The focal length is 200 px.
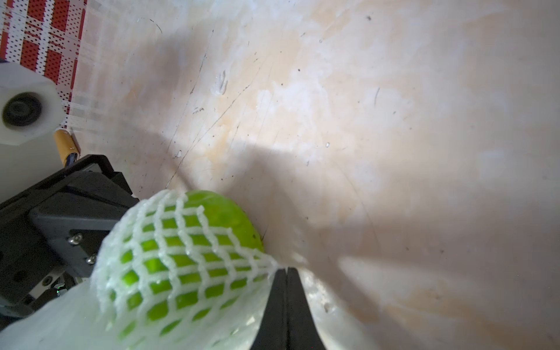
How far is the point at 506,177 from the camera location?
73 millimetres

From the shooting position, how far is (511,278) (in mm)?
71

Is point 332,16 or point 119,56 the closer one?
point 332,16

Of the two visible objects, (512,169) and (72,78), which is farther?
(72,78)

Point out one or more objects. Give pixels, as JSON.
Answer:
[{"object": "net", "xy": [169, 248]}, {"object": "fruit", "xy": [223, 212]}]

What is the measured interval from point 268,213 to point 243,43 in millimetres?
125

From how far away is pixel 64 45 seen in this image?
475 millimetres

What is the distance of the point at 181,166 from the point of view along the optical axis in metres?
0.187

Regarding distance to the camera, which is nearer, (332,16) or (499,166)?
(499,166)

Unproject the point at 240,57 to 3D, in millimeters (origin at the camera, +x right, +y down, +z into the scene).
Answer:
(-33, -84, 155)

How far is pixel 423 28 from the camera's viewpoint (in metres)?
0.091

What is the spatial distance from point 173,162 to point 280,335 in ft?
0.595

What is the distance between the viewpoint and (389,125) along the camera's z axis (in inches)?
3.75

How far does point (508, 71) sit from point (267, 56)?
12.4cm

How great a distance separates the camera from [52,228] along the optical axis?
0.408ft

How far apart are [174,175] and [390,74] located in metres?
0.191

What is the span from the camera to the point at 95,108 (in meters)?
0.344

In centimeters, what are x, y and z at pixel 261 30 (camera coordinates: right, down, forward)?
(-1.5, -9.8, 14.5)
